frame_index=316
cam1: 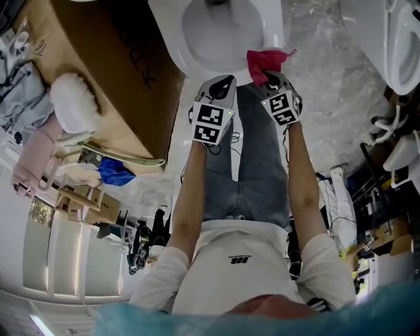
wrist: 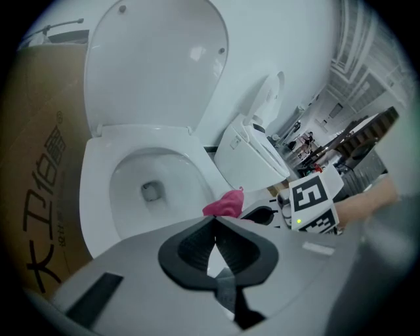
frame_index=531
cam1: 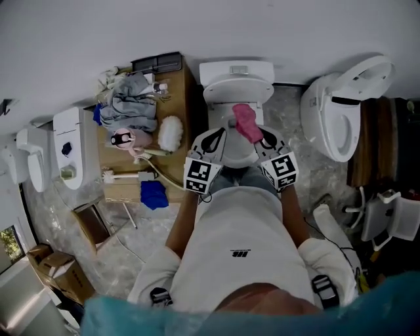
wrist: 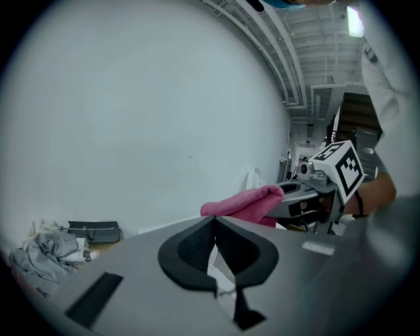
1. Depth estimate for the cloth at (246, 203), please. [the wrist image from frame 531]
139 mm
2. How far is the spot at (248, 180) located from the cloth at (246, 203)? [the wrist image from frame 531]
868 mm
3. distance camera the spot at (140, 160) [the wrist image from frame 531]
422 mm
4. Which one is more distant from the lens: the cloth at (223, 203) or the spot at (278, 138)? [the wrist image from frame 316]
the spot at (278, 138)
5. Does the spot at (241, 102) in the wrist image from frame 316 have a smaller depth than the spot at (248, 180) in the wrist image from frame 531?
yes
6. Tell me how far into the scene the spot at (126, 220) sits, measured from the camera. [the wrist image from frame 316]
222 mm
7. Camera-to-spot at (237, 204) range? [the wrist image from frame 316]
231 mm
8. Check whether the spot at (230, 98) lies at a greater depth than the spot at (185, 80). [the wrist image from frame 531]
yes
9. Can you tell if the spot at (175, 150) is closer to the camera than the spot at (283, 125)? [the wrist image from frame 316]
yes
